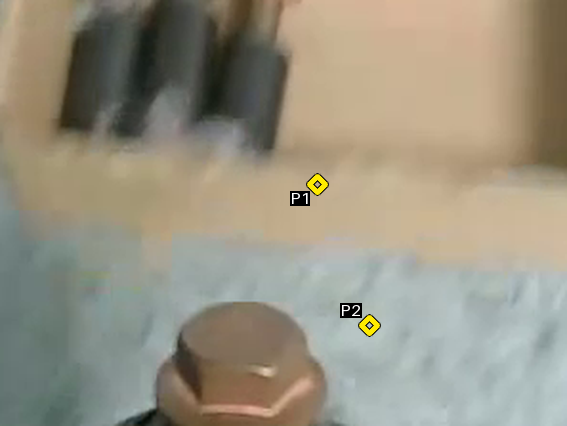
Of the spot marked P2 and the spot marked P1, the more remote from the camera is the spot marked P2.
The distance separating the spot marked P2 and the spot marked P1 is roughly 0.049 m.
